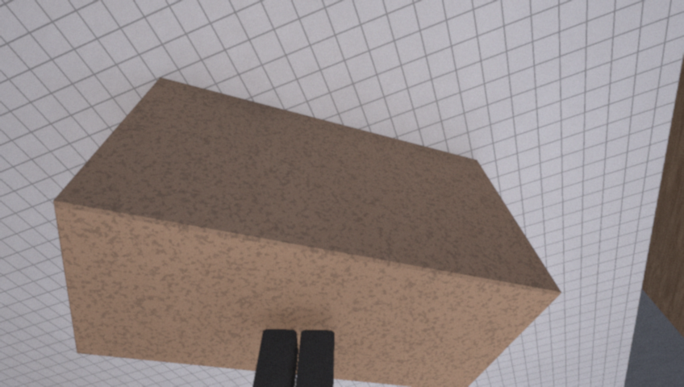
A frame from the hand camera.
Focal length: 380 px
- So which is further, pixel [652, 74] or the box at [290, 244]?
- Pixel [652, 74]
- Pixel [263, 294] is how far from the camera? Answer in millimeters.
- 109 mm
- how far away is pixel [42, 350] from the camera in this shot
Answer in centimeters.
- 24.8 cm
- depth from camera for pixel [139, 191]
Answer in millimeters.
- 96 mm
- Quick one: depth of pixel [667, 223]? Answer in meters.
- 0.781 m
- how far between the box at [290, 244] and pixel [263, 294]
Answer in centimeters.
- 2.1 cm
